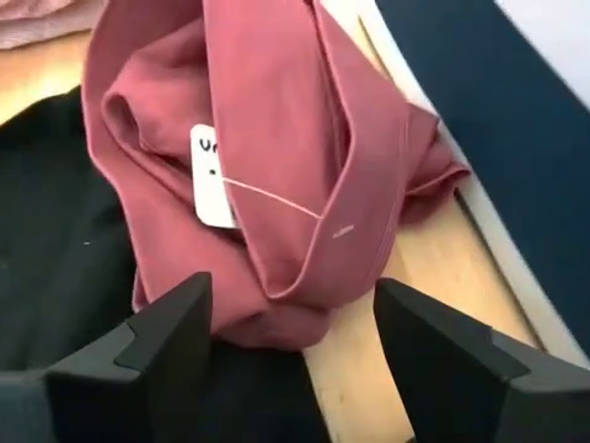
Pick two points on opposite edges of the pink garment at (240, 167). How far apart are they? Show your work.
Actual size: about 13.9 cm
Edge pixels: (99, 24), (364, 293)
Size in pixels = sqrt((364 - 99)^2 + (293 - 24)^2) = 378 px
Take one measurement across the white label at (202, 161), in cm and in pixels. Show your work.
Actual size: about 3.6 cm
Edge pixels: (194, 125), (218, 227)
Size in pixels = sqrt((218 - 194)^2 + (227 - 125)^2) = 105 px
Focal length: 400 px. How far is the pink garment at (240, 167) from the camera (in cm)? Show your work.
Depth = focal length * actual size / size in pixels = 400 * 13.9 / 378 = 14.7 cm
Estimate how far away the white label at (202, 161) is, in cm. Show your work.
Depth = focal length * actual size / size in pixels = 400 * 3.6 / 105 = 13.7 cm
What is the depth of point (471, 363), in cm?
6.7
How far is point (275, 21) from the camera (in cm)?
14.5
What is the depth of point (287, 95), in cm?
14.0
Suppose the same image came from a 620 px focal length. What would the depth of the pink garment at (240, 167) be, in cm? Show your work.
Depth = focal length * actual size / size in pixels = 620 * 13.9 / 378 = 22.8 cm
